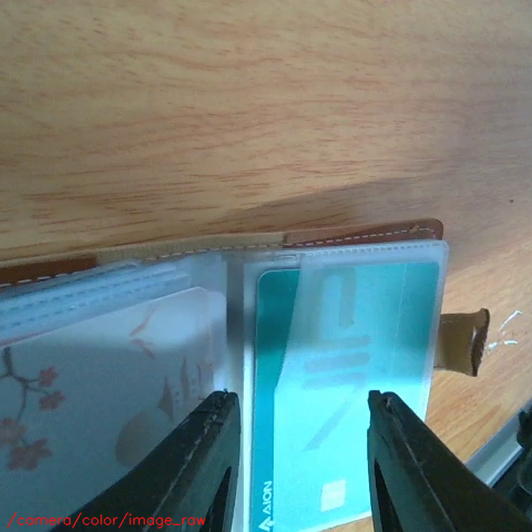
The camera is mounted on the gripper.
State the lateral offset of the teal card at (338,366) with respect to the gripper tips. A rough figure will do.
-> Right 1 cm
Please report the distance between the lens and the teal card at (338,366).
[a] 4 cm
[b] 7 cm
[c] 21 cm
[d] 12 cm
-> d
